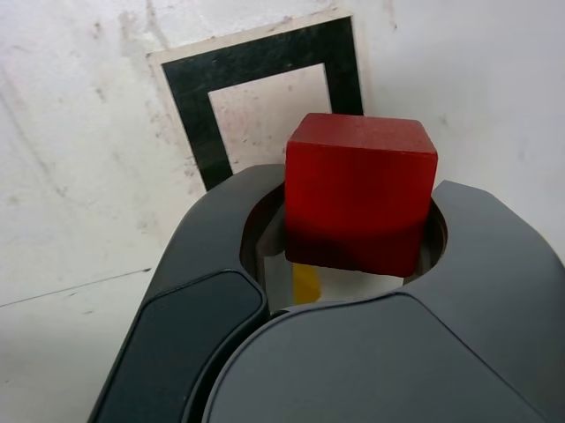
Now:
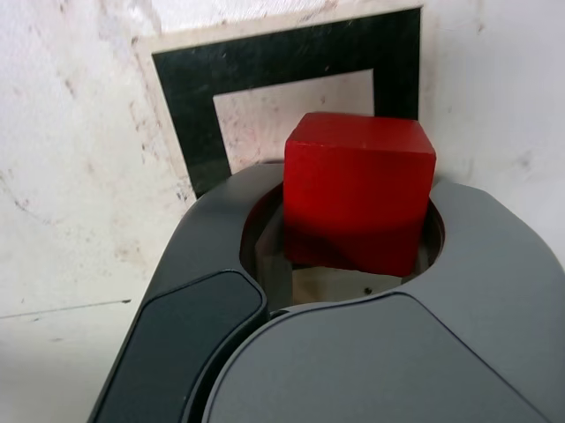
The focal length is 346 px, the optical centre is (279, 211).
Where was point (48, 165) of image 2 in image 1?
[83, 156]
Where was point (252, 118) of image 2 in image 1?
[239, 106]
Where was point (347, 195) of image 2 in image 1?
moved
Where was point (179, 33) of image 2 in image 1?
[181, 48]
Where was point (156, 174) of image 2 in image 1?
[168, 156]
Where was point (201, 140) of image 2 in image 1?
[201, 126]
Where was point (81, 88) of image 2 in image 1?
[109, 94]
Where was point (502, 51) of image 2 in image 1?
[413, 43]
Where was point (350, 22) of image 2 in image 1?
[303, 30]
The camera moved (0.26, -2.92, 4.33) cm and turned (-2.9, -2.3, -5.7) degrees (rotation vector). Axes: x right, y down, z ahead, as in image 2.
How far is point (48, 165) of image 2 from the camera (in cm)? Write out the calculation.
Match in image 1: (83, 156)
Lens distortion: small
With the camera's turn undone = (83, 156) rotated by (2.9, 2.3, 5.7) degrees = (106, 121)
Disparity in x = 106 - 48 = 58 px
Pixels from centre = 106 - 279 = -173 px
Depth = (focal length · move right - pixels from centre · move ahead) / disparity = (346 · 0.26 - (-173) · 4.33) / 58 = (89.96 - (-749.09)) / 58 = 839.05 / 58 = 14.5 cm
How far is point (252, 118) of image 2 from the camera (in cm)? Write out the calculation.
Match in image 1: (239, 106)
Lens distortion: small
With the camera's turn undone = (239, 106) rotated by (2.9, 2.3, 5.7) degrees = (264, 84)
Disparity in y = 84 - 118 = -34 px
Pixels from centre = 84 - 211 = -127 px
Depth = (focal length · move down - pixels from centre · move ahead) / disparity = (346 · (-2.92) - (-127) · 4.33) / (-34) = (-1010.32 - (-549.91)) / (-34) = -460.41 / (-34) = 13.5 cm
